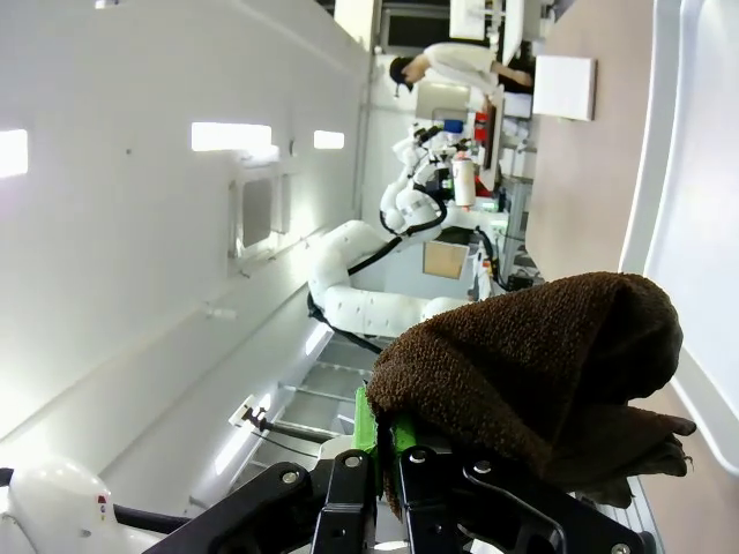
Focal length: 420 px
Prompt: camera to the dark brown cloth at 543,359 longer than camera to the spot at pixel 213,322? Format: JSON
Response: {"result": false}

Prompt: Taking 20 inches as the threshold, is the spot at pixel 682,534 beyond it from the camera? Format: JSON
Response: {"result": false}

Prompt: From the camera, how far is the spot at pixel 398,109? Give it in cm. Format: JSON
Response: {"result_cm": 511.3}

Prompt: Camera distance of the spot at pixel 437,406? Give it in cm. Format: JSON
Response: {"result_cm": 11.0}

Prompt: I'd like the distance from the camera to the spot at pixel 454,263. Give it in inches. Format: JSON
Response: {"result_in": 134.3}

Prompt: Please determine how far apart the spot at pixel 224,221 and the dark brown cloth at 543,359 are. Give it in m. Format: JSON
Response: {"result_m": 2.912}

